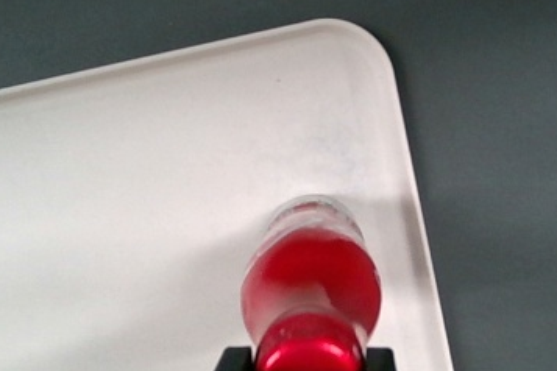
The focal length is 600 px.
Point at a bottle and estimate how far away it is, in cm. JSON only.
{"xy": [322, 337], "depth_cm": 13.9}
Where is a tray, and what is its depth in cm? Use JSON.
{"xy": [44, 240], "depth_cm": 31.9}
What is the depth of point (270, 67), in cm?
31.2
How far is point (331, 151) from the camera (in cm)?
31.7
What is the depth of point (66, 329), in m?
0.324
